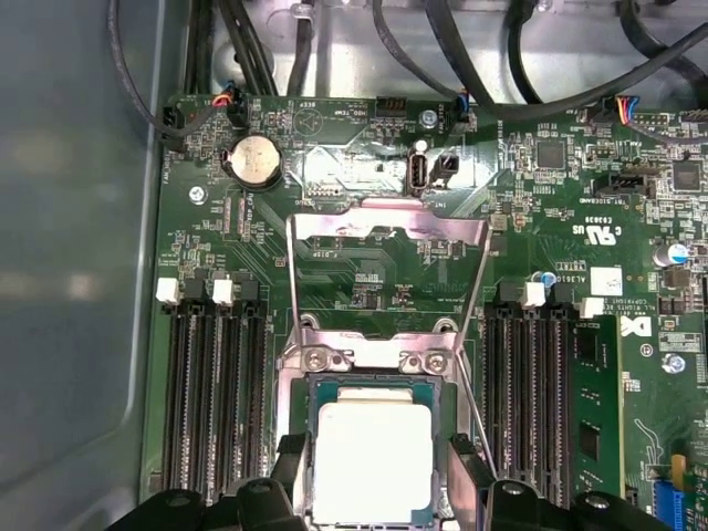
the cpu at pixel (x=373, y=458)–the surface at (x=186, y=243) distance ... 0.11 m
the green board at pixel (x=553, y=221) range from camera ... 0.18 m
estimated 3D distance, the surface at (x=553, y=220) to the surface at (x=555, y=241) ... 0.01 m
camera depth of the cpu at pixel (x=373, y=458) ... 0.16 m
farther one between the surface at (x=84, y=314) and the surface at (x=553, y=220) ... The surface at (x=553, y=220)
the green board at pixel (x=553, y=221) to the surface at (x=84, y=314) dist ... 0.18 m
